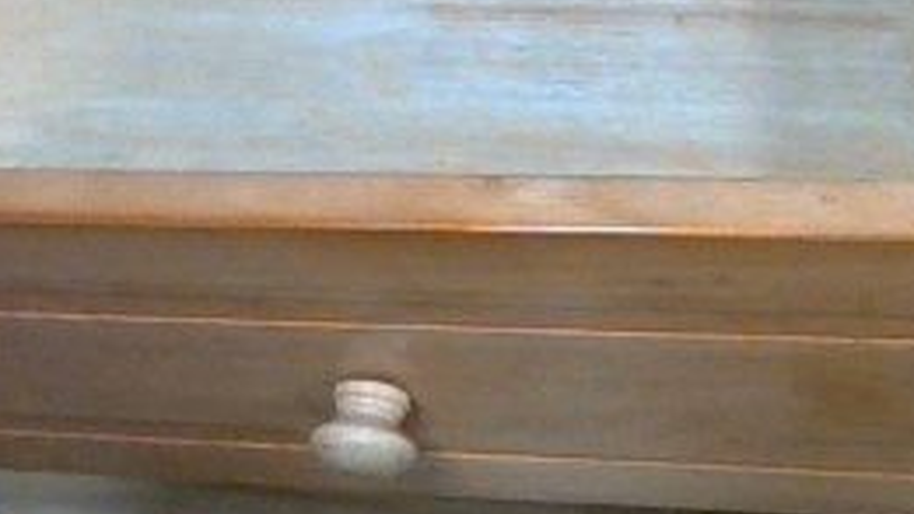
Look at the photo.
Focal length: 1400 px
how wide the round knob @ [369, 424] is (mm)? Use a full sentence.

The width of the round knob @ [369, 424] is 21 mm.

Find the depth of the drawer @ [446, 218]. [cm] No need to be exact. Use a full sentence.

Seen from the camera, the drawer @ [446, 218] lies at a depth of 28 cm.

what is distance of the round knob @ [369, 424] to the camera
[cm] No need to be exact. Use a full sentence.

The z-distance from the camera to the round knob @ [369, 424] is 34 cm.

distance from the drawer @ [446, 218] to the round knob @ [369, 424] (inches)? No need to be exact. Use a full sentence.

The drawer @ [446, 218] and the round knob @ [369, 424] sit about 3 in from each other.

